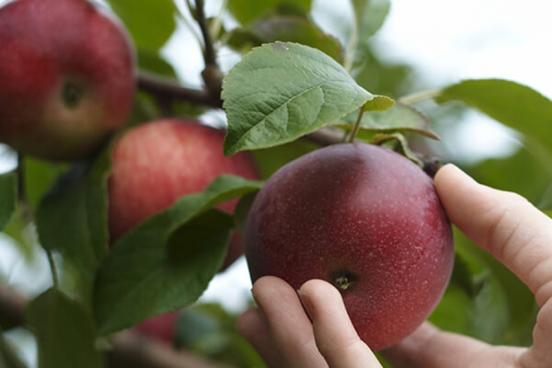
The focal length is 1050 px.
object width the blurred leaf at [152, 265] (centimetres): 4
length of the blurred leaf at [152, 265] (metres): 0.08
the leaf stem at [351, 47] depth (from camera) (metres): 0.46
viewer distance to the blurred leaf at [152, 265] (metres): 0.42
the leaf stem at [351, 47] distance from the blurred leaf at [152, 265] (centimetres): 13
